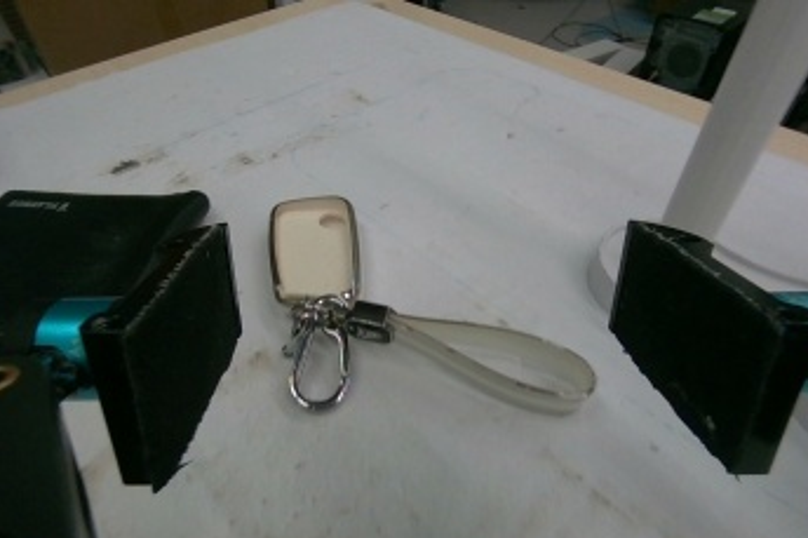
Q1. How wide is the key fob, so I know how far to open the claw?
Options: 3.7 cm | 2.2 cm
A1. 3.7 cm

